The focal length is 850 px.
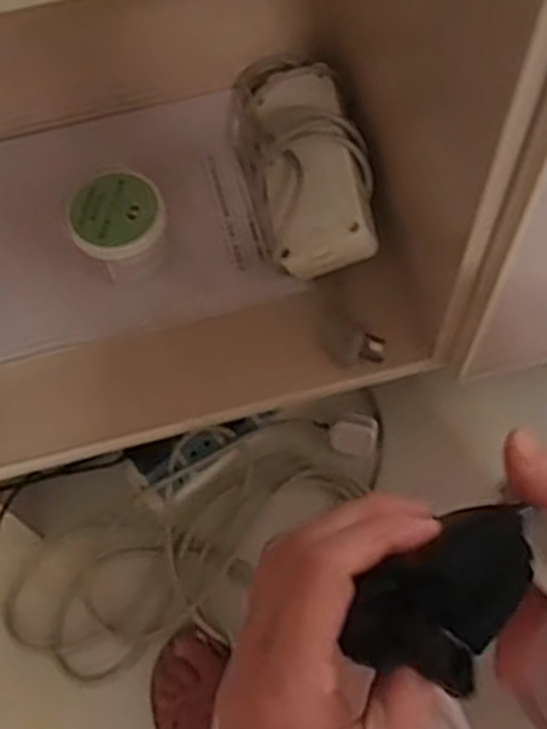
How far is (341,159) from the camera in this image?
675mm

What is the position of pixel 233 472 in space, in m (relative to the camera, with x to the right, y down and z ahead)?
(-0.039, 0.103, 0.864)

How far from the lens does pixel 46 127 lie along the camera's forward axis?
29.02 inches

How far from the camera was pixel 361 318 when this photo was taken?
0.701 m

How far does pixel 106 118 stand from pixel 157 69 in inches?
2.53

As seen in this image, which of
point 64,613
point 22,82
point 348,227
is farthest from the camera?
point 64,613

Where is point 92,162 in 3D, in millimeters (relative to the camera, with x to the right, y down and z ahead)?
(-162, -182, 746)

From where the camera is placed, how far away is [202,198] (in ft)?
2.437

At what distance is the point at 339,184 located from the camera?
0.668 meters

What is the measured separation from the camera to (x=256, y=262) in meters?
0.714

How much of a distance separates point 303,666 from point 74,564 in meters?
0.624

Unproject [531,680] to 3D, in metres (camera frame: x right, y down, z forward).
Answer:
(0.126, 0.151, 0.439)

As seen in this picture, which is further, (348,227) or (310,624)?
(348,227)

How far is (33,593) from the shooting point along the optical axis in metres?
0.842

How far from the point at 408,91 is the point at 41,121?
340 millimetres

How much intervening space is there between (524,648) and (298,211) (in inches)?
14.26

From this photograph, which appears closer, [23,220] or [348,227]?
[348,227]

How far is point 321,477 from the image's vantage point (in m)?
0.882

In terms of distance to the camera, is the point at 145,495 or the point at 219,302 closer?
the point at 219,302

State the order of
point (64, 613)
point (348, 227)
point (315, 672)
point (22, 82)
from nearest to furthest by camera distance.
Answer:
1. point (315, 672)
2. point (348, 227)
3. point (22, 82)
4. point (64, 613)

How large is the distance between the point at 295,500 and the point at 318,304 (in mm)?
249

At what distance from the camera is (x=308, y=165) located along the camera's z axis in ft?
2.221

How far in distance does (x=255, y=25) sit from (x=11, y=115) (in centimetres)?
22.9
